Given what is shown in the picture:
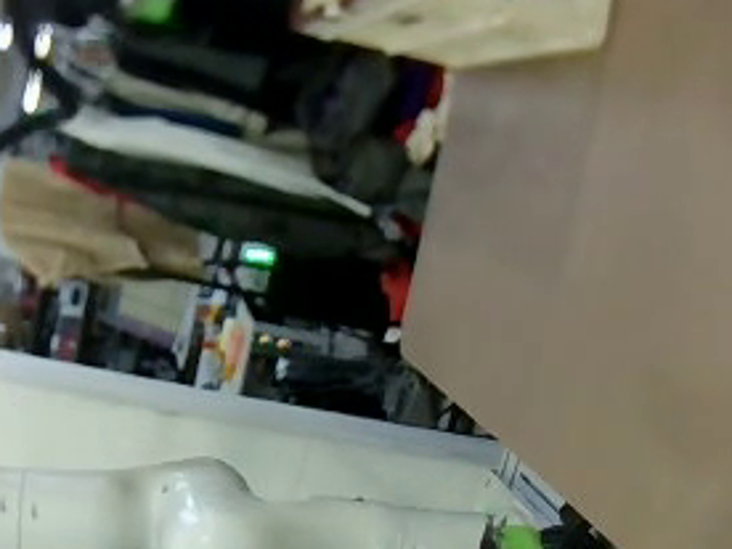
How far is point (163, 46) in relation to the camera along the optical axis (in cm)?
174.3

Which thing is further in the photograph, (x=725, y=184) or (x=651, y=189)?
(x=651, y=189)

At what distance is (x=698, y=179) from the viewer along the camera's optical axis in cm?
61.2

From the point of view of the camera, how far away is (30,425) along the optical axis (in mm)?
1598

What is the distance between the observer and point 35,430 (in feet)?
5.255

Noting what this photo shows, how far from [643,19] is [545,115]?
0.165 metres

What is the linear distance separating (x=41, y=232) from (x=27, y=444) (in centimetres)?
40.0

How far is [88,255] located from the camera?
1.741 m

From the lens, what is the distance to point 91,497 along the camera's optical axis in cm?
87.1

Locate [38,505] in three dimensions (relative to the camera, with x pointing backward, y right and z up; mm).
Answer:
(-849, -301, -219)

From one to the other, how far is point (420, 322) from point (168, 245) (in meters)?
0.861

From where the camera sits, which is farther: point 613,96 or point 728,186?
point 613,96

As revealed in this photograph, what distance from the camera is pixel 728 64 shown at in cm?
59.3

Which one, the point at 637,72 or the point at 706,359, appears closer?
the point at 706,359

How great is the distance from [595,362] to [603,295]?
1.94 inches

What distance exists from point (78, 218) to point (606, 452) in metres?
1.306

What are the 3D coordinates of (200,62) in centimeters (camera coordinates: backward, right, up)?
(-175.7, -30.4, 39.8)

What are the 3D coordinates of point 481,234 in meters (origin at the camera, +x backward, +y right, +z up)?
(-0.953, 0.115, 0.039)

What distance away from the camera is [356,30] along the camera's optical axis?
0.914 m

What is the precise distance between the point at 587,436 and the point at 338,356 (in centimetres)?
228.8

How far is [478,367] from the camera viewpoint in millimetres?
898
